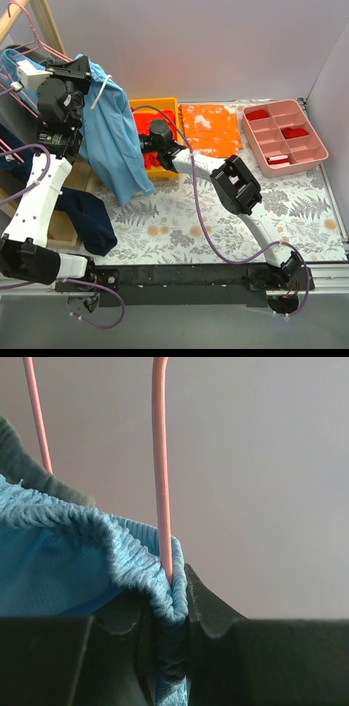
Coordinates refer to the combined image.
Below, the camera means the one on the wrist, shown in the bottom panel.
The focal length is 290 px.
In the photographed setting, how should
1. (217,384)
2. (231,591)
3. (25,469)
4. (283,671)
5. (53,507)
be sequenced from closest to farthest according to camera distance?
(283,671) < (53,507) < (25,469) < (217,384) < (231,591)

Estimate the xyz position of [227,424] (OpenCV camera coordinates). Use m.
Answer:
(0.087, -0.174, 0.465)

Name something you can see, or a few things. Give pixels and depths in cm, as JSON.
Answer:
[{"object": "elastic waistband", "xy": [128, 560], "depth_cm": 11.3}]

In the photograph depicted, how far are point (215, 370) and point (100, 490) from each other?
270 millimetres

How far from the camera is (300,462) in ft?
1.667

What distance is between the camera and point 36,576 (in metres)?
0.153

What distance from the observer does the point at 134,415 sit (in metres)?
0.441

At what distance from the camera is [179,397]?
43.6cm

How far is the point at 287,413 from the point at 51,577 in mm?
453

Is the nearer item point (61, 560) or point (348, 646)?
point (348, 646)

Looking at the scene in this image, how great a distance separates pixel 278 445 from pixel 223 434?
0.098 metres

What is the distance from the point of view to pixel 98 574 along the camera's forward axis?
144 mm

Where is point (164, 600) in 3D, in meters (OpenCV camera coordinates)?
(-0.003, 0.024, 0.099)

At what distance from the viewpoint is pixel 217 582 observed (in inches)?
26.76

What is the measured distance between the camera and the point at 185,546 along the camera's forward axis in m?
0.604

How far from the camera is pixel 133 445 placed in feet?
1.538

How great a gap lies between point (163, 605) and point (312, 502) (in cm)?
54.6

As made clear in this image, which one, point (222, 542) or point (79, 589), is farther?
point (222, 542)
